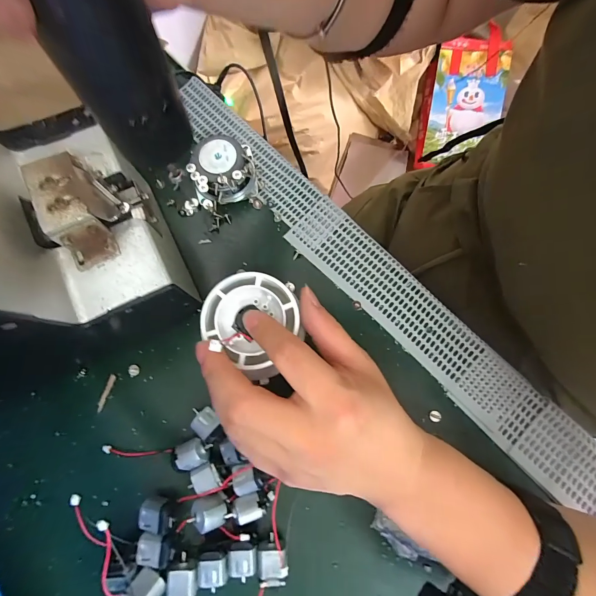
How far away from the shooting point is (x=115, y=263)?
18.4cm

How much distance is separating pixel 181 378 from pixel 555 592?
252 millimetres

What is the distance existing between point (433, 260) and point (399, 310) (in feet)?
0.264

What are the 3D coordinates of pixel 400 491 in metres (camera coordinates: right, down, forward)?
(0.055, 0.104, 0.176)

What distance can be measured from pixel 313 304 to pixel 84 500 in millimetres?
219

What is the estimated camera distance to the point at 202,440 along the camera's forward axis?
22.8 centimetres

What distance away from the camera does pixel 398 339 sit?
26.0 centimetres

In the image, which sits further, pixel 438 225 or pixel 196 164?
pixel 438 225

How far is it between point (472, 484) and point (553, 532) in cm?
4.9

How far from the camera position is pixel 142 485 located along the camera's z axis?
0.776 ft

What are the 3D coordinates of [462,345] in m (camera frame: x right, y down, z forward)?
(0.134, 0.038, 0.259)

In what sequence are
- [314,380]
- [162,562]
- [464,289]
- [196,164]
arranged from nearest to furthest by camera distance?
[314,380]
[162,562]
[196,164]
[464,289]

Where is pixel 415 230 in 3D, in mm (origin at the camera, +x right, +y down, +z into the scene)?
(121, -70, 323)

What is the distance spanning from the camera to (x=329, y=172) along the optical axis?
0.891 metres

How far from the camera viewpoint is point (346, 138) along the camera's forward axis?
0.918 meters

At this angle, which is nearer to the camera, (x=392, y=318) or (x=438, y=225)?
(x=392, y=318)

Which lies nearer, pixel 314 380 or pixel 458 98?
pixel 314 380

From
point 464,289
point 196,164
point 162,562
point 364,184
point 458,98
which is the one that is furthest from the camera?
point 364,184

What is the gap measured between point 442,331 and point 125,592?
281 mm

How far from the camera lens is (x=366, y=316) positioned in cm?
26.4

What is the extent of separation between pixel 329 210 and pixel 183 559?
0.280 metres

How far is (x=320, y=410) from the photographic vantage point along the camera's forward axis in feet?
0.483

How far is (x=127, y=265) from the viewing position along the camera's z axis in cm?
18.4
